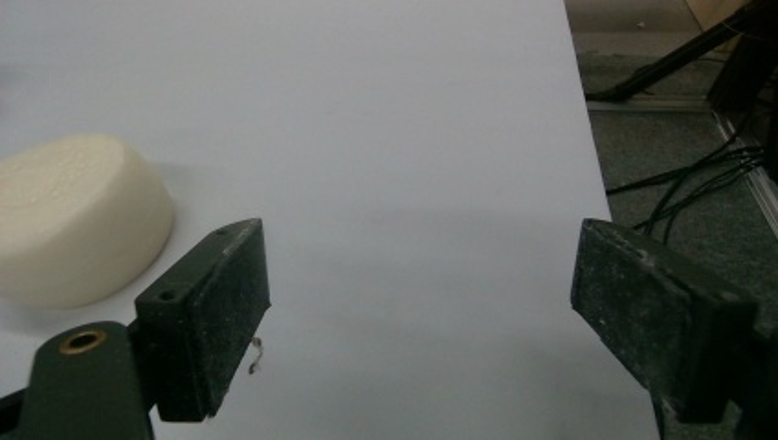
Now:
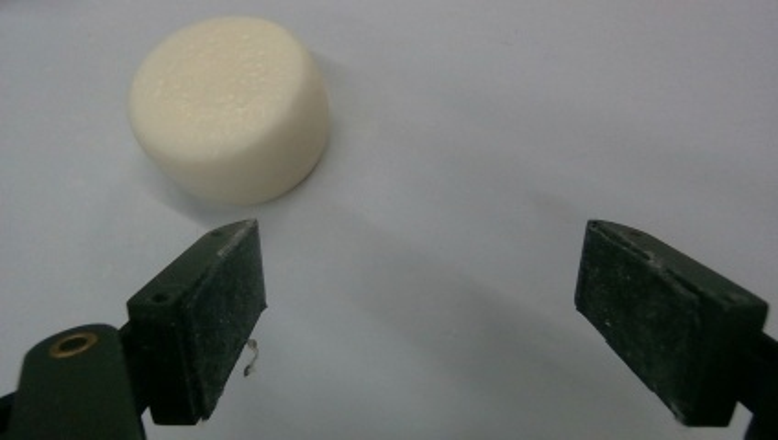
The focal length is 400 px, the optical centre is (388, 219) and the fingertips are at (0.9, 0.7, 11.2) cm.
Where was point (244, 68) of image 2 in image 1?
[63, 169]
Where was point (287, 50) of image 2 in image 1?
[107, 147]
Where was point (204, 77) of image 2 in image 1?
[22, 185]
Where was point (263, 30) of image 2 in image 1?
[86, 139]
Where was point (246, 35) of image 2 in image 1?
[69, 146]
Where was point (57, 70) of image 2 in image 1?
out of view
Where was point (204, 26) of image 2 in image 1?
[30, 149]
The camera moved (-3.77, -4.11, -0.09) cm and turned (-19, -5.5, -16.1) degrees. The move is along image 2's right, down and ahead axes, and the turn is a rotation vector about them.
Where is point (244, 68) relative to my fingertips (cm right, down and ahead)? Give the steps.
Same point in image 1: (63, 169)
Lens distortion: small
Without the rotation = (63, 169) rotated by (19, 5.5, 16.1) degrees = (129, -60)
Shift in y = -60 − 68 = -128 px
Pixels from centre = -60 − 219 = -279 px
Depth = (focal length × move down − pixels from centre × move ahead) / shift = (400 × (-4.11) − (-279) × (-0.09)) / (-128) = (-1644 − 25.11) / (-128) = -1669.11 / (-128) = 13.0 cm
Right of the camera = (x − centre x) × depth / focal length = (244 − 388) × 13.0 / 400 = -4.7 cm
Down from the camera = (y − centre y) × depth / focal length = (68 − 219) × 13.0 / 400 = -4.9 cm
Offset = (right, down, depth) − fingertips = (-4.7, -4.9, 13.0) − (0.9, 0.7, 11.2) = (-5.6, -5.6, 1.8) cm
If I closed now, would that point be between the fingertips? no
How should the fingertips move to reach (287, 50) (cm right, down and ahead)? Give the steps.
Same point in image 1: (107, 147)
Lens distortion: small
Without the rotation = (107, 147) rotated by (19, 5.5, 16.1) degrees = (175, -75)
Shift in y = -75 − 50 = -125 px
Pixels from centre = -75 − 219 = -294 px
Depth = (focal length × move down − pixels from centre × move ahead) / shift = (400 × (-4.11) − (-294) × (-0.09)) / (-125) = (-1644 − 26.46) / (-125) = -1670.46 / (-125) = 13.4 cm
Right of the camera = (x − centre x) × depth / focal length = (287 − 388) × 13.4 / 400 = -3.4 cm
Down from the camera = (y − centre y) × depth / focal length = (50 − 219) × 13.4 / 400 = -5.7 cm
Offset = (right, down, depth) − fingertips = (-3.4, -5.7, 13.4) − (0.9, 0.7, 11.2) = (-4.3, -6.4, 2.2) cm
If I closed now, would that point be between the fingertips? no
